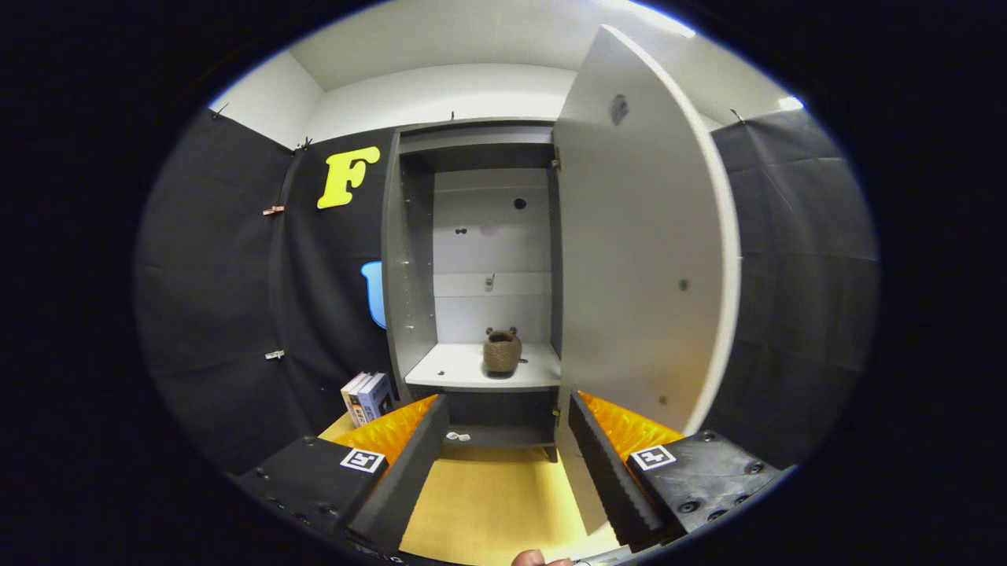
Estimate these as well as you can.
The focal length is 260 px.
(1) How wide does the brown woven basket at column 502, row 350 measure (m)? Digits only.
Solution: 0.082
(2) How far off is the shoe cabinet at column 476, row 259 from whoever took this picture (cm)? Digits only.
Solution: 73.5
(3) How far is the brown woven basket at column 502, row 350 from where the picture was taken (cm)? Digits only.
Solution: 51.3
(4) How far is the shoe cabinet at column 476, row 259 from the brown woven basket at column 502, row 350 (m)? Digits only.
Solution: 0.341
